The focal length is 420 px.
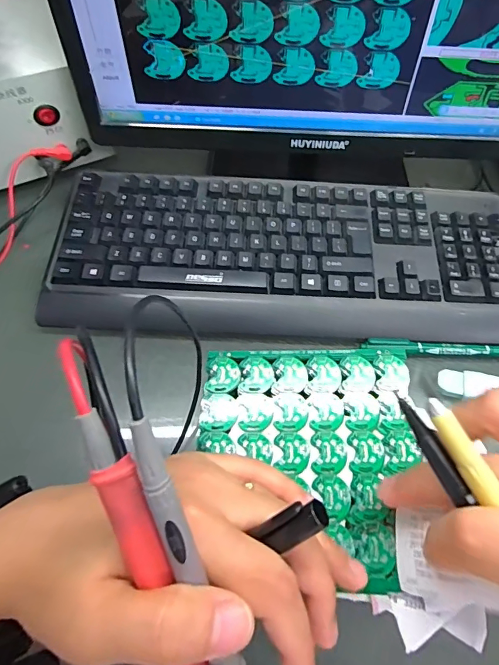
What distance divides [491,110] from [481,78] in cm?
3.6

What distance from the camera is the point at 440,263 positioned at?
14.88 inches

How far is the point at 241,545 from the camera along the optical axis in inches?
7.00

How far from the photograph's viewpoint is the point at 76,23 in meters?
0.308

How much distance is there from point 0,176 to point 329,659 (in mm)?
488

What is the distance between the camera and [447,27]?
0.957ft

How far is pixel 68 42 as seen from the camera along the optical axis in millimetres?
319

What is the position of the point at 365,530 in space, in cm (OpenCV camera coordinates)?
(6.0, 9.6, 23.0)

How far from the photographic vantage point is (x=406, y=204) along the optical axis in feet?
1.296

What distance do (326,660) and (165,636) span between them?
20.9 cm

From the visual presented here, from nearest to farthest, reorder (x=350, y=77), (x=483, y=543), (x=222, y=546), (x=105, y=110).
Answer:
(x=483, y=543)
(x=222, y=546)
(x=350, y=77)
(x=105, y=110)

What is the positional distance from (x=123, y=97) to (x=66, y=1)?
0.080m

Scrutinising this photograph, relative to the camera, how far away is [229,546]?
0.176 m

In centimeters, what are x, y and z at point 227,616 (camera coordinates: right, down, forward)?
(-0.6, 9.1, 16.0)

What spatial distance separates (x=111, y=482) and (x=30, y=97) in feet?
1.222

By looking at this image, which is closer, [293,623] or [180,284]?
[293,623]

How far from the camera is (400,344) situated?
0.371 meters

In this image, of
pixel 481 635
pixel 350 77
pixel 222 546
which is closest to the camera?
pixel 222 546

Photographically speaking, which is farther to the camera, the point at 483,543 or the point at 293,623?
the point at 293,623

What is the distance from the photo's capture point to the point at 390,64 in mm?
320

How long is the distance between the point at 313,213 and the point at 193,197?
0.117 metres

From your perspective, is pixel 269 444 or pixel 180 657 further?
pixel 269 444

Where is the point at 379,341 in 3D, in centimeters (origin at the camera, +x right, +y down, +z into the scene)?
(11.8, 0.3, 37.5)
